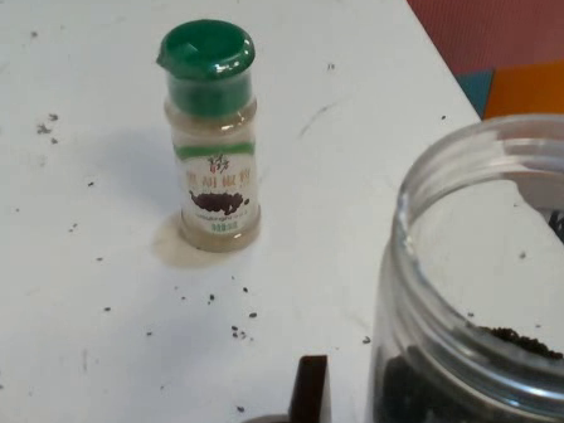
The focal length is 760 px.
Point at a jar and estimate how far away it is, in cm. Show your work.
Location: (205, 56)
Opposite edges: (172, 137), (253, 134)
Apparent size = sqrt((253 - 172)^2 + (137 - 134)^2) = 81 px
True size ≈ 3.3 cm
Distance = focal length * true size / apparent size = 760 * 3.3 / 81 = 31.0 cm
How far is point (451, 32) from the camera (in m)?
1.034
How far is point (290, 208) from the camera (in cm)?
38.0
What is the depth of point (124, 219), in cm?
37.2
